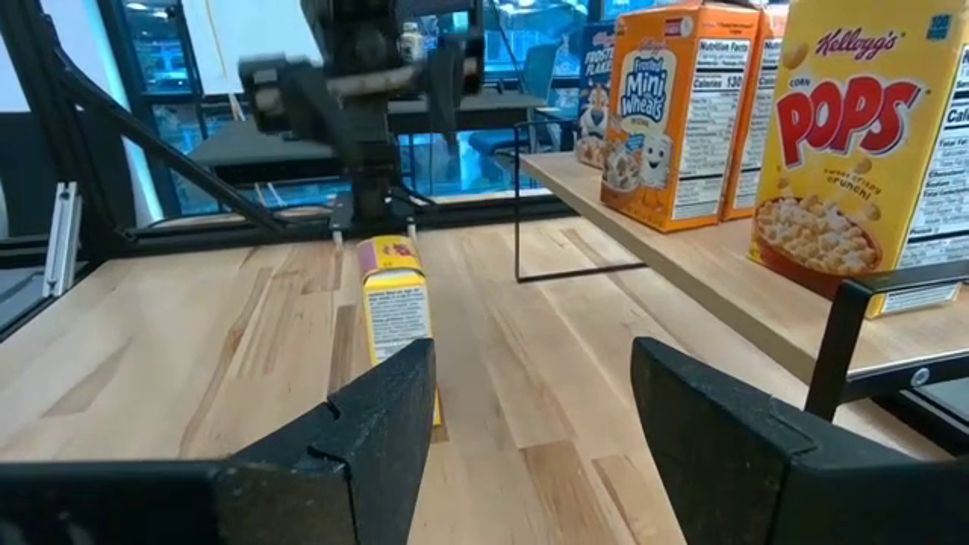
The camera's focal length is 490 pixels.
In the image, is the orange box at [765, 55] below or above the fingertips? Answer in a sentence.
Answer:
The orange box at [765, 55] appears above the fingertips in the image.
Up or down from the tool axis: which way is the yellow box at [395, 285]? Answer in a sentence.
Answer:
To aim directly at the yellow box at [395, 285], the end effector must shift, in its own frame, down.
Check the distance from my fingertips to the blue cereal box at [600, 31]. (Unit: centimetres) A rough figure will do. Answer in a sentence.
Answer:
Distance from the claw tips to the blue cereal box at [600, 31] is estimated at 39 cm.
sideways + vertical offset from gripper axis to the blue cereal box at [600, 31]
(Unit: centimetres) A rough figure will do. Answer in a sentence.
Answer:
To line the gripper up with the blue cereal box at [600, 31] in its own frame, it should move 8 cm to the right and 10 cm up.
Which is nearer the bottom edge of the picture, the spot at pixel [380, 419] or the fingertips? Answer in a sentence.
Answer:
The spot at pixel [380, 419] is closer to the bottom edge than the fingertips.
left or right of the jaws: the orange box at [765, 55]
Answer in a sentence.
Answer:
In the photo, the orange box at [765, 55] is found to the right of the gripper.
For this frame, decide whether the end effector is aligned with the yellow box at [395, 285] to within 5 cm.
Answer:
No
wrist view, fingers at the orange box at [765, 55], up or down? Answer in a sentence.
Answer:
For the fingers to point right at the orange box at [765, 55], the wrist-cam view says move up.
